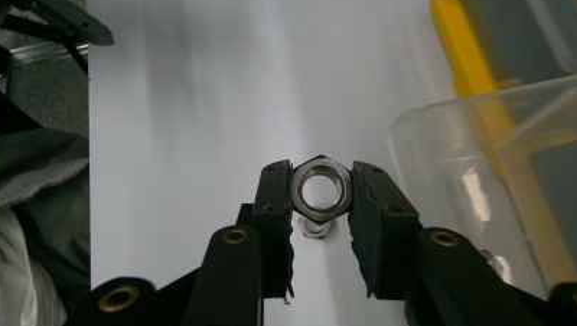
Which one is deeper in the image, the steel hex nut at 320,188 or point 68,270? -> point 68,270
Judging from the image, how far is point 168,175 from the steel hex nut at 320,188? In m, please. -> 0.122
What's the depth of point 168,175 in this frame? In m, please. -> 0.251
